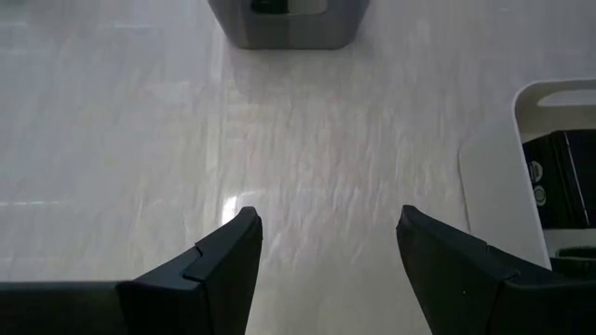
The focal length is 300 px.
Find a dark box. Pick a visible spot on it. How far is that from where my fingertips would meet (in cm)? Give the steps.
Where the fingertips would meet: pixel (328, 223), depth: about 11.0 cm
Dark box: pixel (560, 153), depth: about 17.4 cm
Ahead = object depth - fingertip depth = 17.4 - 11.0 = 6.4 cm
Right of the fingertips: about 14.2 cm
Down from the fingertips: about -2.9 cm
Distance = sqrt(ahead^2 + right^2 + down^2) = sqrt(6.4^2 + 14.2^2 + (-2.9)^2) = 15.8 cm
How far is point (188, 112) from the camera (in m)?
0.27
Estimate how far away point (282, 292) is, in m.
0.23
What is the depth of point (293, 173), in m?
0.26
